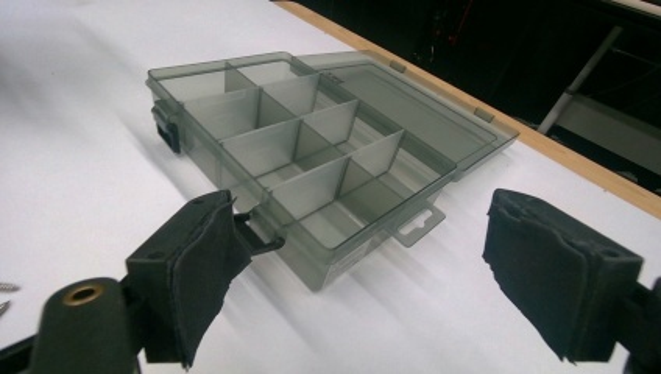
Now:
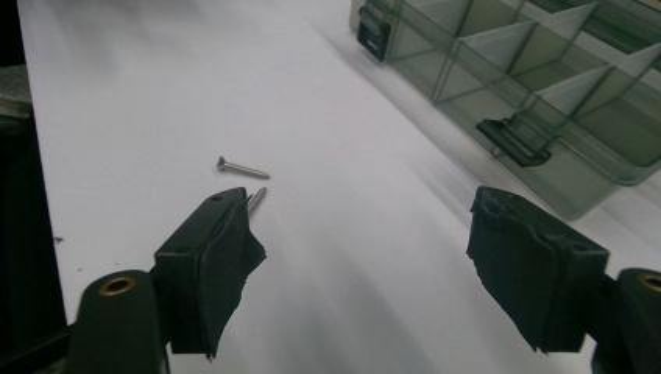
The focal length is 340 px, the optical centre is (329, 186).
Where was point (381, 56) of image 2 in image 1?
[176, 149]
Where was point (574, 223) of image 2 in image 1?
[325, 291]
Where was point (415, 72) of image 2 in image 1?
[203, 164]
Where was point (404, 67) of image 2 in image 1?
[196, 159]
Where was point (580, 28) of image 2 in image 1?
[353, 117]
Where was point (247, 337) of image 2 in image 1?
out of view
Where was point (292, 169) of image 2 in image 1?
[52, 276]
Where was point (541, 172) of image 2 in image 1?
[288, 253]
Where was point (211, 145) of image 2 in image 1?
out of view
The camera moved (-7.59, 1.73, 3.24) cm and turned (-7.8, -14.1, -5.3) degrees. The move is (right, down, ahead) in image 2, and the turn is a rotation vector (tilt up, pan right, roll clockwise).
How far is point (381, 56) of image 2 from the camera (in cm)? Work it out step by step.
In image 1: (176, 149)
Lens distortion: small
With the camera's turn undone = (176, 149) rotated by (7.8, 14.1, 5.3) degrees = (272, 96)
Shift in x = 272 - 381 = -109 px
Pixels from centre = 272 - 329 = -57 px
Depth = (focal length · move right - pixels from centre · move ahead) / shift = (340 · (-7.59) - (-57) · 3.24) / (-109) = (-2580.6 - (-184.68)) / (-109) = -2395.92 / (-109) = 22.0 cm
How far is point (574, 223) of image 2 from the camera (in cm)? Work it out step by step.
In image 1: (325, 291)
Lens distortion: small
With the camera's turn undone = (325, 291) rotated by (7.8, 14.1, 5.3) degrees = (401, 247)
Shift in x = 401 - 574 = -173 px
Pixels from centre = 401 - 329 = 72 px
Depth = (focal length · move right - pixels from centre · move ahead) / shift = (340 · (-7.59) - 72 · 3.24) / (-173) = (-2580.6 - 233.28) / (-173) = -2813.88 / (-173) = 16.3 cm
